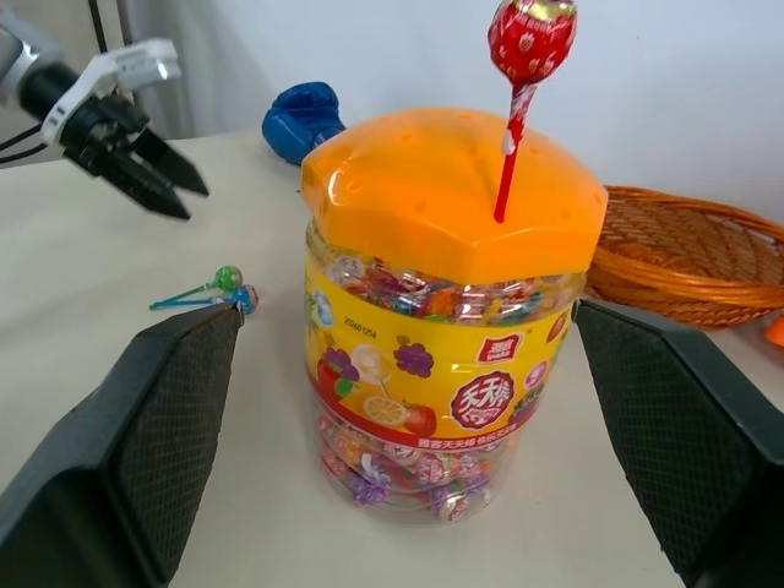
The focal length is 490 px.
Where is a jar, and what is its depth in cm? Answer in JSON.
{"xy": [447, 331], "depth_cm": 19.5}
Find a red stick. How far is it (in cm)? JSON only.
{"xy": [529, 49], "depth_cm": 15.3}
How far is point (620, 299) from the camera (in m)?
0.45
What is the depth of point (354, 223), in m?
0.18
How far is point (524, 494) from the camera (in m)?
0.30
